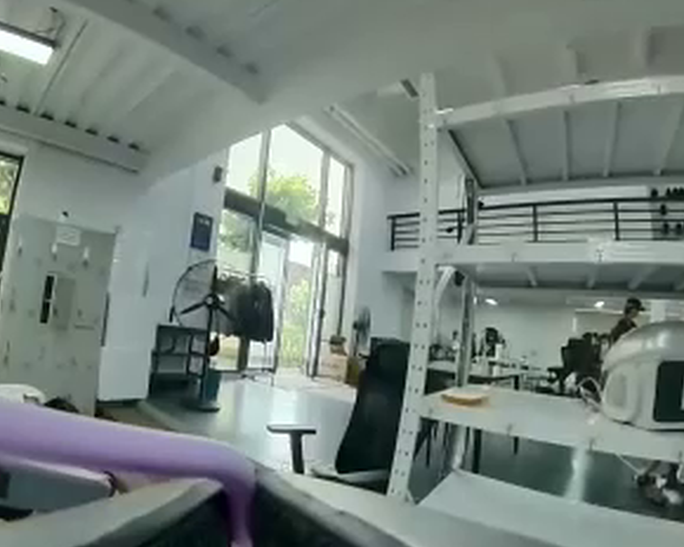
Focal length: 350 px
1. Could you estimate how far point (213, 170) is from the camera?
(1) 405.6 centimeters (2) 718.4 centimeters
(1) 405.6 centimeters
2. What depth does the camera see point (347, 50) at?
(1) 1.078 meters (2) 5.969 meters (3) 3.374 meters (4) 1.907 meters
(4) 1.907 meters
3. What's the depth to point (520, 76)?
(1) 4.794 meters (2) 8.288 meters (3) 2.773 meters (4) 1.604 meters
(1) 4.794 meters
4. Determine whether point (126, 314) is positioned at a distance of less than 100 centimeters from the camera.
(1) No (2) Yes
(1) No
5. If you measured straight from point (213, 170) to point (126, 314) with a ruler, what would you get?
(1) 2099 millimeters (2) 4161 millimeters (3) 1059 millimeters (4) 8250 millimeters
(1) 2099 millimeters
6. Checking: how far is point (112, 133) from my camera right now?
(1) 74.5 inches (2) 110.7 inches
(2) 110.7 inches
